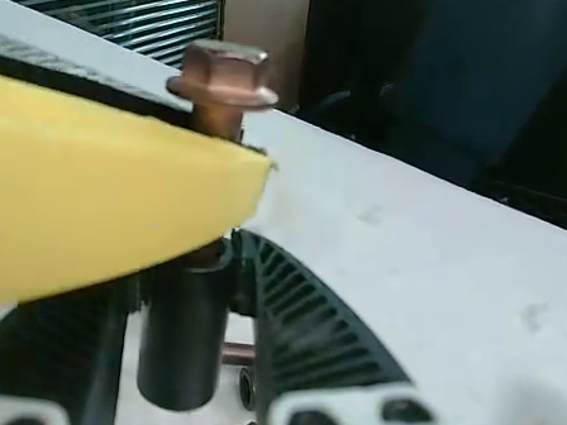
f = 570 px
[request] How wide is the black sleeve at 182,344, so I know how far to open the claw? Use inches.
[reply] 0.7 in
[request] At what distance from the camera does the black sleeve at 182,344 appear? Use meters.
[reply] 0.117 m
